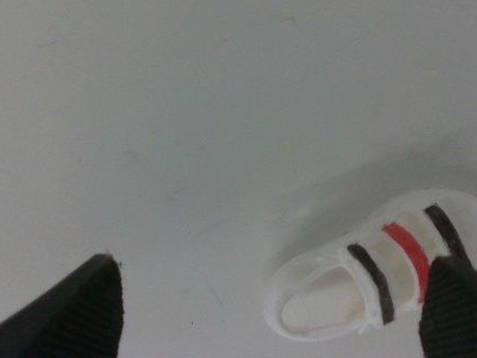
The lateral move that lines the hand up with the shoe near (389, 269) is 6.5 cm to the right.
Along the camera's viewing axis, the shoe near (389, 269) is 25.3 cm out.
